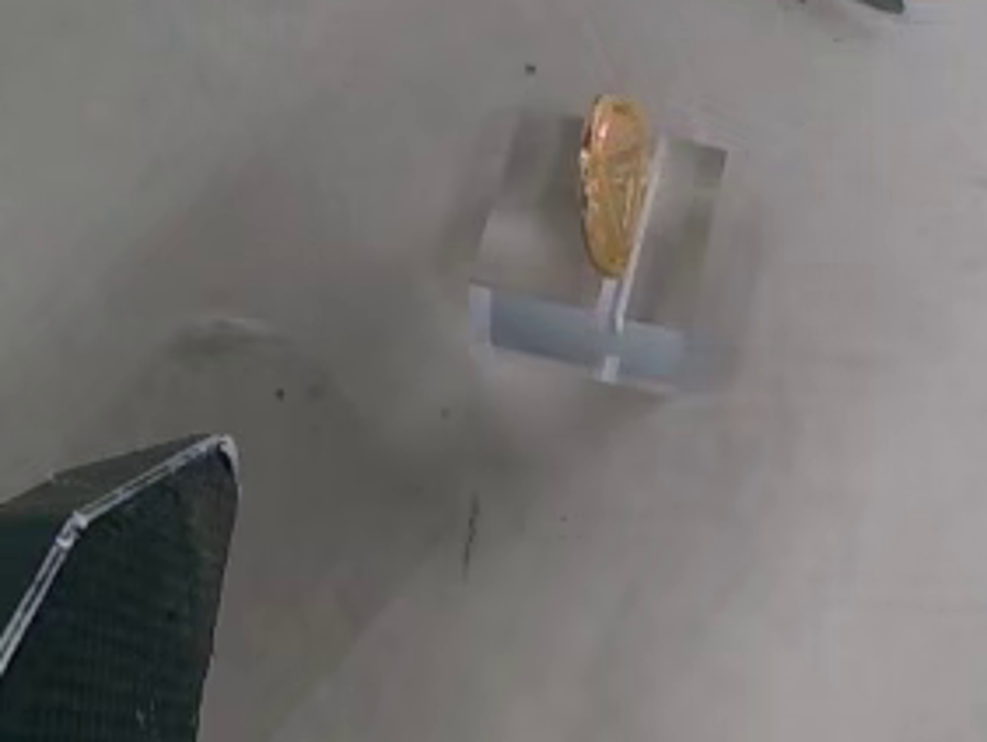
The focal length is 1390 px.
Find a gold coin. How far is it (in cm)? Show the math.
Pixel: (617, 145)
Endpoints: (614, 99), (614, 278)
Apparent span = 278 − 99 = 179 px
True span ≈ 2.3 cm
Distance from the camera = focal length × true span ÷ apparent span = 1390 × 2.3 ÷ 179 = 17.9 cm
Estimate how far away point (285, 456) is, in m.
0.175
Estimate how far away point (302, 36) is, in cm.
20.6
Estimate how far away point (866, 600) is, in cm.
17.0
